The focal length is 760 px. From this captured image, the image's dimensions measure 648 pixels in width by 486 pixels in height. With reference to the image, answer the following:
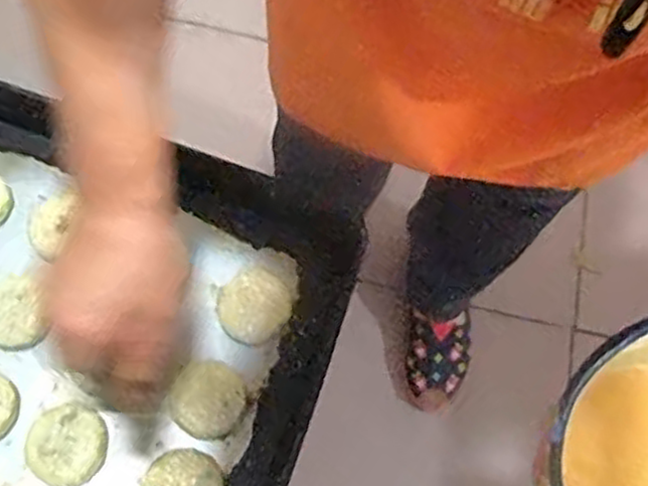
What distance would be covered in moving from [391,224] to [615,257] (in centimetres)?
36.7

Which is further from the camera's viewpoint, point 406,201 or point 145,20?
point 406,201

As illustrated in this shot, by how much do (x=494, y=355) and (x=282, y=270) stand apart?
2.123 ft

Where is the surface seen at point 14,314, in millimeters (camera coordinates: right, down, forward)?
(-244, 56, 579)

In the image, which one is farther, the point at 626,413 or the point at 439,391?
the point at 439,391

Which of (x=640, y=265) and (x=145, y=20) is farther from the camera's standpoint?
(x=640, y=265)

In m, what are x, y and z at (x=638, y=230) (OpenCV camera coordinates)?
(0.484, -0.017, 1.209)

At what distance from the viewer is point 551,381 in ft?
3.723

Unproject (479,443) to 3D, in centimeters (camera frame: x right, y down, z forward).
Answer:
(22.5, 29.2, 110.7)

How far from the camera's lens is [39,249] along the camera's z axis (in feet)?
1.974

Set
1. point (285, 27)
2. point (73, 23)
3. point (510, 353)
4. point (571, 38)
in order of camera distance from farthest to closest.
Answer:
point (510, 353) > point (285, 27) > point (571, 38) > point (73, 23)

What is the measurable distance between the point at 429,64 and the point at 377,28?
45 mm

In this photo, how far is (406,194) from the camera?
1.107m

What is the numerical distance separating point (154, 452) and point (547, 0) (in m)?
0.412

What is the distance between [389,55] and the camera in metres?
0.550

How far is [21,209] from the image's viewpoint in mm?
634

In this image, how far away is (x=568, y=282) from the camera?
1212 millimetres

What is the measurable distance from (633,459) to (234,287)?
31.9cm

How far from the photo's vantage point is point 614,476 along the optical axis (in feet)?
1.313

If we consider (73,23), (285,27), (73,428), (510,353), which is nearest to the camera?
(73,23)

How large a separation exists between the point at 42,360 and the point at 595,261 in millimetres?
907

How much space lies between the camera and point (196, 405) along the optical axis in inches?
22.34

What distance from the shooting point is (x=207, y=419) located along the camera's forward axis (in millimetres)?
565
